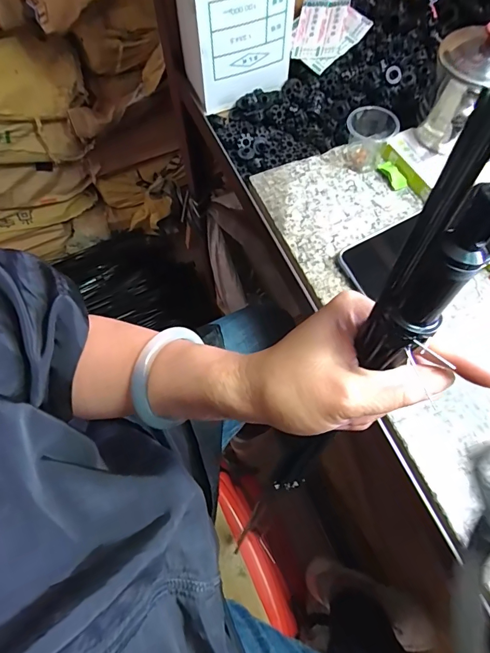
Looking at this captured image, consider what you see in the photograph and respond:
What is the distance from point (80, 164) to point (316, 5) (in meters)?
0.83

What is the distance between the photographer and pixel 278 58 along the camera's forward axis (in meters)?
0.48

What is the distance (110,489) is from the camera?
264 mm

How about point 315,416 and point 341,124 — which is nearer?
point 315,416

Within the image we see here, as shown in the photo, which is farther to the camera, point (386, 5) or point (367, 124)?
point (386, 5)

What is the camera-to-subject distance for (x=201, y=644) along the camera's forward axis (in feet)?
1.02

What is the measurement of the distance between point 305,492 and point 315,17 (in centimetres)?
90.0

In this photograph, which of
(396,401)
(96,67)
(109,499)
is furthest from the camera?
(96,67)

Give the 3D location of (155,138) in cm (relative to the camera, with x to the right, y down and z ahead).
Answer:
(-24.0, -50.6, 107.6)

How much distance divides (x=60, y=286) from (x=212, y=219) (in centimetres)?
56.8

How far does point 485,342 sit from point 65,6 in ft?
2.91

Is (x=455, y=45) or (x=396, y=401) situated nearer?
(x=396, y=401)

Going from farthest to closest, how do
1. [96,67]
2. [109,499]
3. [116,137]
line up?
1. [116,137]
2. [96,67]
3. [109,499]

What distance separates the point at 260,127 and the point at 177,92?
0.18m

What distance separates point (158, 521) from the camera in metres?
0.26

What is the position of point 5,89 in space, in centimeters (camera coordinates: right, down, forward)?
(-51.1, -50.8, 85.3)

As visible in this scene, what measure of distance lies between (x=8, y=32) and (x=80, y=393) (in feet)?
3.06

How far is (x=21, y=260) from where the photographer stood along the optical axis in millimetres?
292

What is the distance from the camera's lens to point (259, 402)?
0.21 metres

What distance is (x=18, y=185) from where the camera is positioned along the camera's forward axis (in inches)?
43.24

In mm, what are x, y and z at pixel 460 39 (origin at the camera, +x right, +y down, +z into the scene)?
(201, -268, 373)

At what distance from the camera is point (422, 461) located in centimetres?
30.6

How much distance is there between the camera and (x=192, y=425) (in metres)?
0.44
